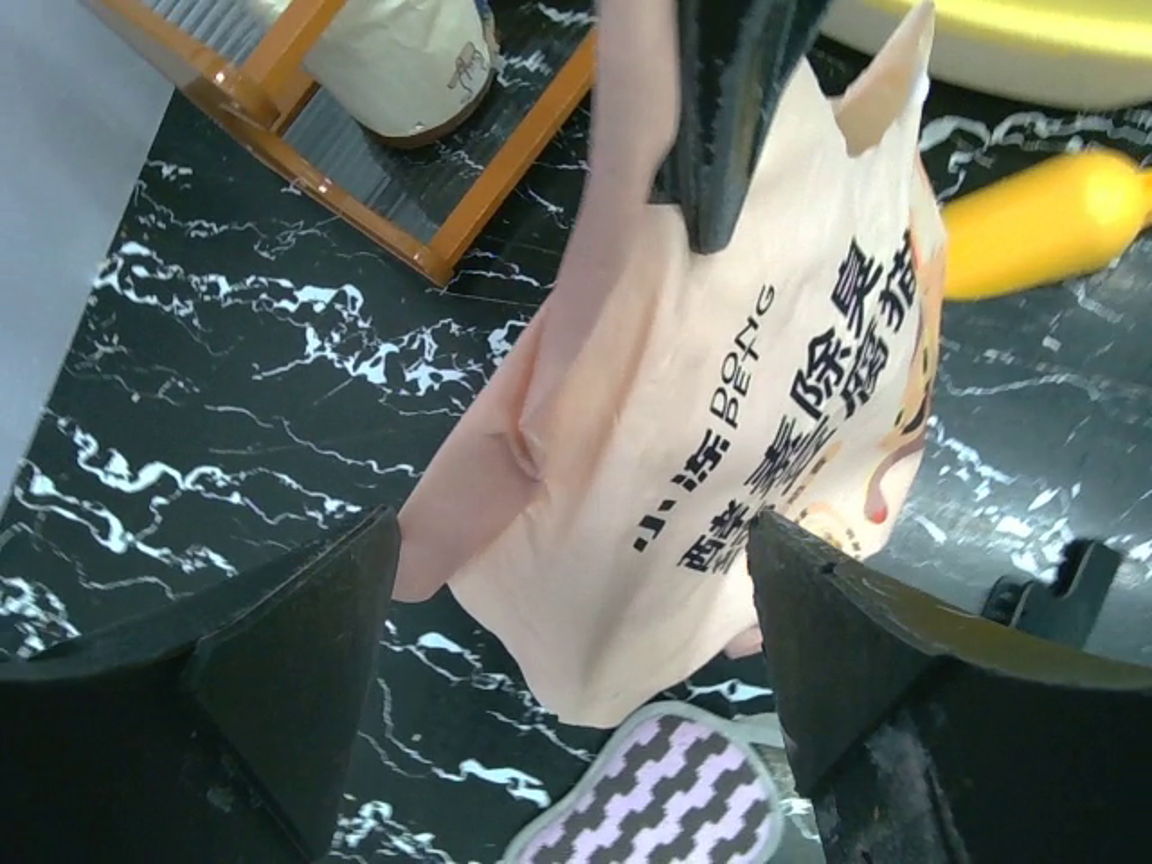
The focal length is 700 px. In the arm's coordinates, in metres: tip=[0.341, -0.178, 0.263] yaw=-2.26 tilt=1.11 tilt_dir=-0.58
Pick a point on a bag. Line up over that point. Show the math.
Bag: pixel (686, 391)
Spot straight below the gripper: (572, 530)
Gap right in the image ~ 0.026 m
Gap up in the image ~ 0.028 m
Image right, in the arm's axes = (cos(yaw), sin(yaw)) = (cos(-2.26), sin(-2.26)) = (-0.636, -0.772)
Image up, in the arm's axes = (-sin(yaw), cos(yaw)) = (0.772, -0.636)
Move = gap right * image right + gap up * image up = 0.026 * (-0.636, -0.772) + 0.028 * (0.772, -0.636) = (0.005, -0.038) m
Target = tip + move = (0.341, -0.178) + (0.005, -0.038) = (0.346, -0.216) m
Length of the move = sqrt(0.005**2 + (-0.038)**2) = 0.038 m
Already lined up (within 0.02 m)? 0.038 >= 0.02, so no
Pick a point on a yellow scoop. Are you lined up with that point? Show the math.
Yellow scoop: pixel (1057, 220)
Spot straight below the gripper: (572, 530)
Gap right in the image ~ 0.199 m
Gap up in the image ~ 0.170 m
Image right, in the arm's axes = (cos(yaw), sin(yaw)) = (cos(-2.26), sin(-2.26)) = (-0.636, -0.772)
Image up, in the arm's axes = (-sin(yaw), cos(yaw)) = (0.772, -0.636)
Move = gap right * image right + gap up * image up = 0.199 * (-0.636, -0.772) + 0.170 * (0.772, -0.636) = (0.005, -0.262) m
Target = tip + move = (0.341, -0.178) + (0.005, -0.262) = (0.346, -0.440) m
Length of the move = sqrt(0.005**2 + (-0.262)**2) = 0.262 m
Lined up (within 0.02 m)? 0.262 >= 0.02, so no
